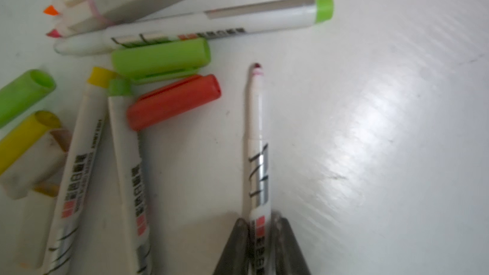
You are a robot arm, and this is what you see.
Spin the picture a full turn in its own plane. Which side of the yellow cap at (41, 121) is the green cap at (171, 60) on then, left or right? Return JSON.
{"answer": "right"}
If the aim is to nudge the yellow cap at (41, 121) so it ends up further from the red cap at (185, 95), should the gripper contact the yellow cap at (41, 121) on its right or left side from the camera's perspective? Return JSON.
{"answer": "right"}
